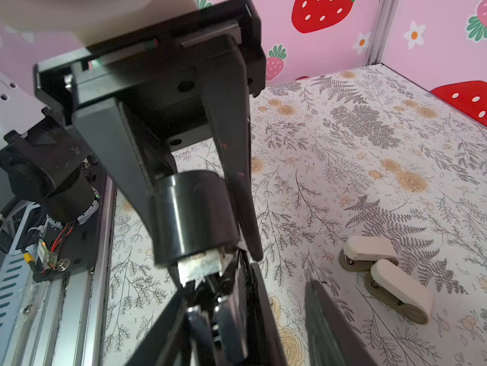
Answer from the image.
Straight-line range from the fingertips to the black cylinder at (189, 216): 4.0 centimeters.
